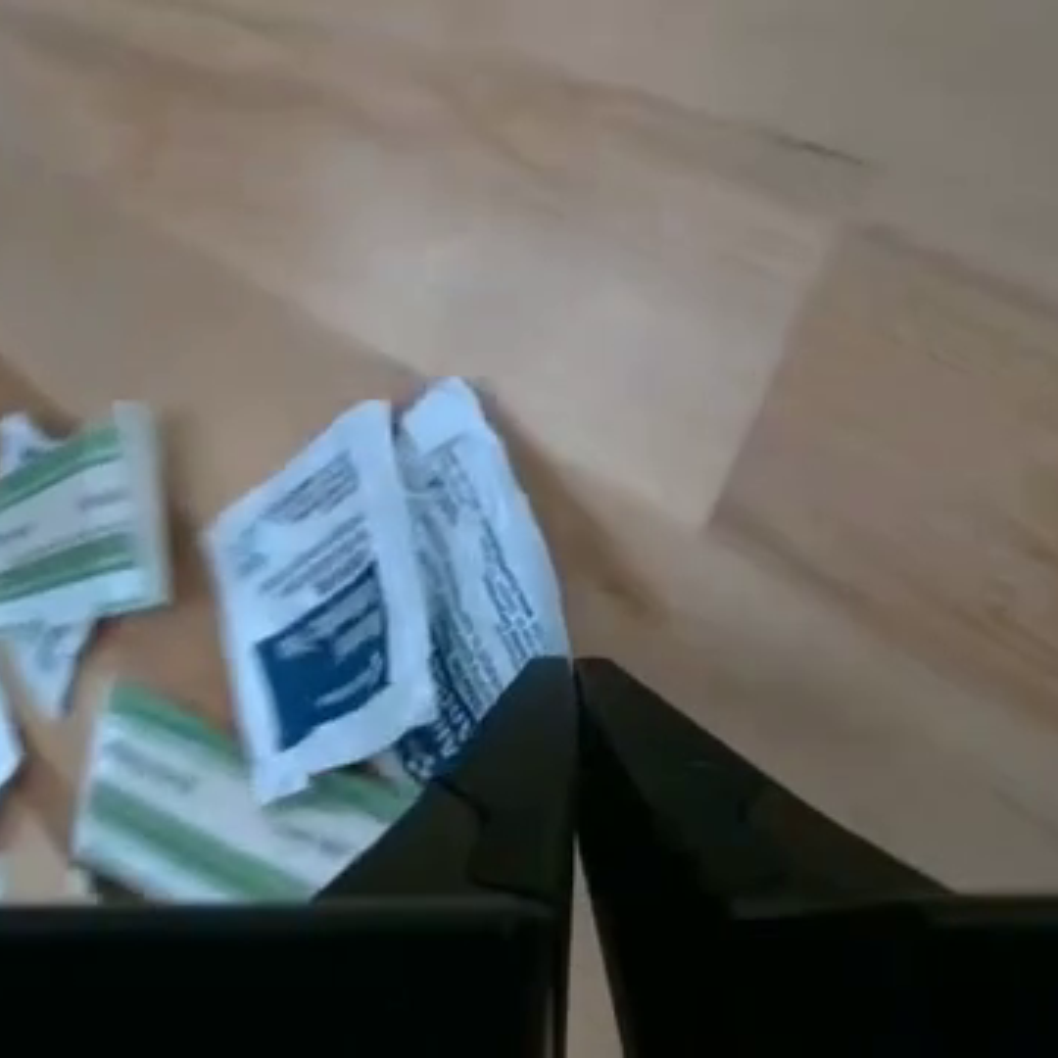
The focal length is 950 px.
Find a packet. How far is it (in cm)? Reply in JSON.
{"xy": [312, 542], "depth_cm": 15.0}
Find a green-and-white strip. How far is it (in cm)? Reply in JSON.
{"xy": [174, 833], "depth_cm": 17.6}
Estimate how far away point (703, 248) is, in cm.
11.2
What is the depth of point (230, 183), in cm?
16.3
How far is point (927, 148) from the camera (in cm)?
9.7
